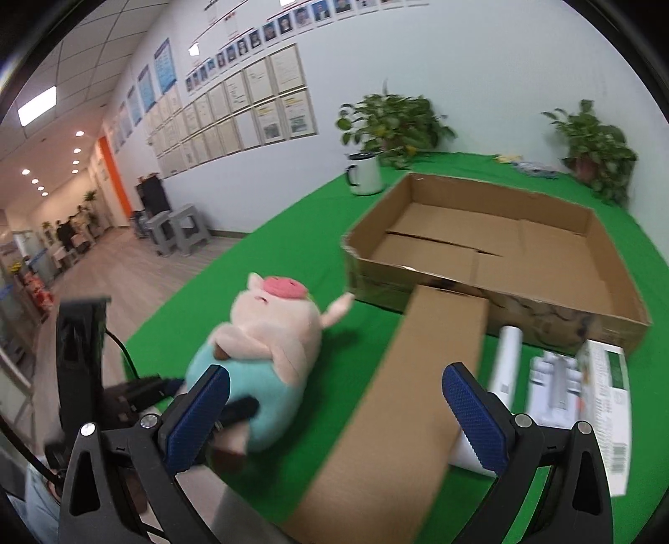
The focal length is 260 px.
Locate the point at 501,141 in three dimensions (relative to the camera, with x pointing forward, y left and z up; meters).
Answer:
(0.921, -0.832, 0.741)

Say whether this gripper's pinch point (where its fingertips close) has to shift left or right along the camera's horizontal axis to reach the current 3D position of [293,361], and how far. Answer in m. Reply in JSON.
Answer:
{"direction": "left", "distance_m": 0.039}

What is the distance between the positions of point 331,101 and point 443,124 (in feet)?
2.259

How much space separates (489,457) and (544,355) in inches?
11.21

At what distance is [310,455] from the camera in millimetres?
227

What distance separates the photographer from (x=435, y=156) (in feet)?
3.818

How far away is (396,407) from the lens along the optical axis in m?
0.201

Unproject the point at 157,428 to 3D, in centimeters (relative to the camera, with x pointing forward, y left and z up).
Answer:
(6.0, 5.9, -4.6)

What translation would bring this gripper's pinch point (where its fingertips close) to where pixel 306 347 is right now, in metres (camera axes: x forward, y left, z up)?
(0.126, 0.030, -0.021)

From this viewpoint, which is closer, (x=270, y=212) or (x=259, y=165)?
(x=259, y=165)

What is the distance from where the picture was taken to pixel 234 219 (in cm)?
252.2

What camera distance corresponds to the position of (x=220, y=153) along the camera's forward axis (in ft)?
6.689

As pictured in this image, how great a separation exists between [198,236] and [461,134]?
2908 millimetres

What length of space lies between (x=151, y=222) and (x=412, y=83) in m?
3.353

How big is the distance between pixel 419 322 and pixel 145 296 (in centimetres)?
287.1

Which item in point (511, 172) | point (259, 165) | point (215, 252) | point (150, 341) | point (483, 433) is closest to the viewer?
point (483, 433)

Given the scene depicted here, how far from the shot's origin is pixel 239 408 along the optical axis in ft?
0.577

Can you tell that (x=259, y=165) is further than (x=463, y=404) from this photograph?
Yes

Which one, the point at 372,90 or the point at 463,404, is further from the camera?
the point at 372,90

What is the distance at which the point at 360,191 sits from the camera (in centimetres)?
75.8

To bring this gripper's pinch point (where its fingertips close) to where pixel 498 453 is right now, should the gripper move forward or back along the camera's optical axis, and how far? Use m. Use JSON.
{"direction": "back", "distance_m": 0.071}

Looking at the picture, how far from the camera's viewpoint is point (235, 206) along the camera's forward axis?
2389mm

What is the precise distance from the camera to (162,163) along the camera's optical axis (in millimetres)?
2733

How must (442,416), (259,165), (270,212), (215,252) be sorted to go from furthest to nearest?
1. (215,252)
2. (270,212)
3. (259,165)
4. (442,416)

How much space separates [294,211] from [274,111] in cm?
129.0

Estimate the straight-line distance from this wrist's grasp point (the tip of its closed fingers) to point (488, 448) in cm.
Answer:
8.5

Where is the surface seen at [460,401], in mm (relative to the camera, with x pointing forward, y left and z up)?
(90, -52, -46)
